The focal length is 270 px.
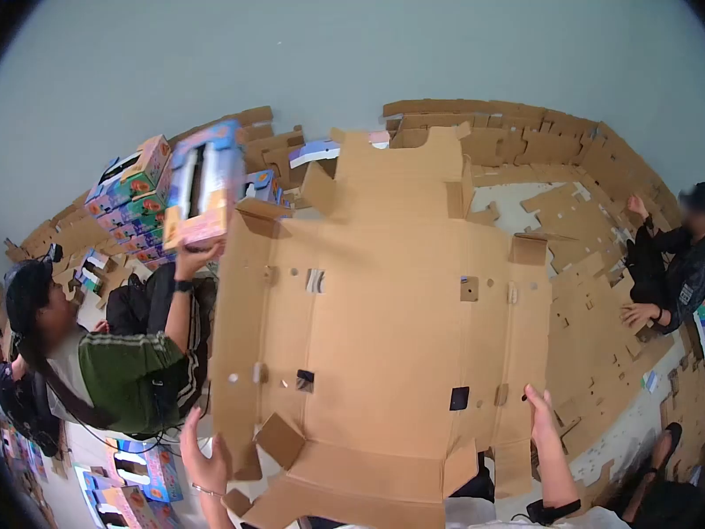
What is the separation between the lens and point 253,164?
122.3 centimetres

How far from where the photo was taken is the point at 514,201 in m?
1.207

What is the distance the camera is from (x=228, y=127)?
720 millimetres

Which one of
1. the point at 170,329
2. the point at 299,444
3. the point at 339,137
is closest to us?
the point at 299,444

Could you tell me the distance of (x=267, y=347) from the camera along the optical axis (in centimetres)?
44.2

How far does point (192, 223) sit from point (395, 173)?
1.884ft

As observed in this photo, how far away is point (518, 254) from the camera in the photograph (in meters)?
0.414

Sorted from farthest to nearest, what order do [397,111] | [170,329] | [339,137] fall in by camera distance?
[397,111], [170,329], [339,137]

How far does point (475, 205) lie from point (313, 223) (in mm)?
1017

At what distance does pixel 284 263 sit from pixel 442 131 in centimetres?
40.4

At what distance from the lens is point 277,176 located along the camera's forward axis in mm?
1269

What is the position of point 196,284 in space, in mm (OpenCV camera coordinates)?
(-575, 75, 872)

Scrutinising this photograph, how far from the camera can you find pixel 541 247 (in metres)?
0.415

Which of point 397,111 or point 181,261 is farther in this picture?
point 397,111

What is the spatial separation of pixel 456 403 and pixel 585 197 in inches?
70.84

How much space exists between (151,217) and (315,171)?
860mm

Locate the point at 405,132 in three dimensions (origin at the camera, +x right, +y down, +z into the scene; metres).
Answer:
(0.256, -0.647, 1.195)

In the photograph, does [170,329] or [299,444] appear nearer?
[299,444]

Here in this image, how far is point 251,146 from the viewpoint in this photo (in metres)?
1.179

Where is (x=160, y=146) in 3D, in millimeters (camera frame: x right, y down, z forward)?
(-757, -452, 780)

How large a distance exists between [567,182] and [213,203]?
2.005 metres

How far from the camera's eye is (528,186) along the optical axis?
132.4 cm
